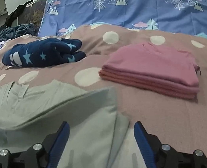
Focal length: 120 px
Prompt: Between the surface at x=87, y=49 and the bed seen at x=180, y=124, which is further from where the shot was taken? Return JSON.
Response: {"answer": "surface at x=87, y=49"}

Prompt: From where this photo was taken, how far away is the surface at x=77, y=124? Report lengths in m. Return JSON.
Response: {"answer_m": 0.158}

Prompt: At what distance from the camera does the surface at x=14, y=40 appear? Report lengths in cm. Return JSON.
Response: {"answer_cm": 66.5}

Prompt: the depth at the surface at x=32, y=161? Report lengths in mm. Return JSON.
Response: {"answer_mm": 55}

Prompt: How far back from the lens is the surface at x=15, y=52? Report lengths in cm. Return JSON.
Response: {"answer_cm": 39.8}

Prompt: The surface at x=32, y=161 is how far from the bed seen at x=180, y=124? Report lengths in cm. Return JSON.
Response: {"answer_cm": 18.2}

